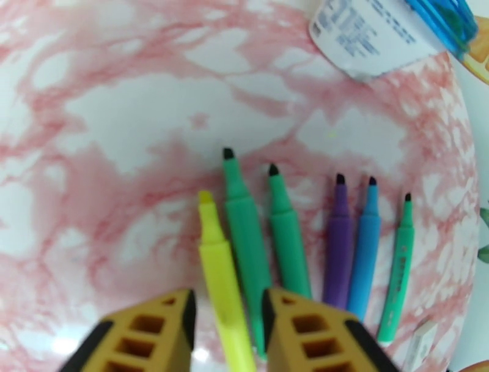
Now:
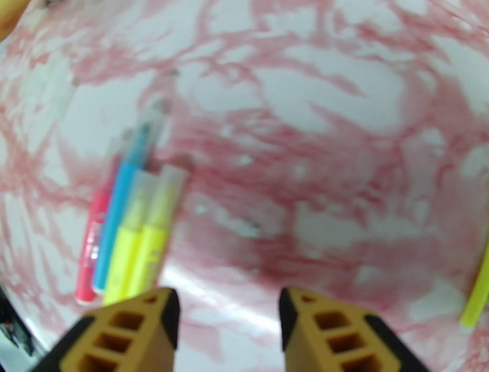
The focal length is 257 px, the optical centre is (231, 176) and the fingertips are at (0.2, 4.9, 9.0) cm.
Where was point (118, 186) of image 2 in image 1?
out of view
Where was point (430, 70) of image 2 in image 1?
[59, 159]
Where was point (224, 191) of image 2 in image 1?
out of view
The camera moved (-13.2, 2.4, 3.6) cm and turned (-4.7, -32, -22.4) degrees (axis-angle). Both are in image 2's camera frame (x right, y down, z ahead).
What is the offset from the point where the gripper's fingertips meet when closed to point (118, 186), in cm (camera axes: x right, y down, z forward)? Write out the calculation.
Same point in image 1: out of view, so can't triangulate
Depth ≈ 14.7 cm
Right of the camera ≈ -7.0 cm
Down from the camera ≈ 0.6 cm
Offset = (right, down, depth) - fingertips = (-7.0, 0.6, 14.7) - (0.2, 4.9, 9.0) = (-7.2, -4.3, 5.7) cm
Is that point where the fingertips would close? no
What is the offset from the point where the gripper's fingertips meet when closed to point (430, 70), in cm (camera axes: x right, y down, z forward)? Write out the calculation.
Same point in image 1: (59, 159)
Lens distortion: too large to triangulate
Depth ≈ 10.7 cm
Right of the camera ≈ 12.3 cm
Down from the camera ≈ -6.5 cm
Offset = (right, down, depth) - fingertips = (12.3, -6.5, 10.7) - (0.2, 4.9, 9.0) = (12.1, -11.4, 1.7) cm
Is that point where the fingertips would close? no
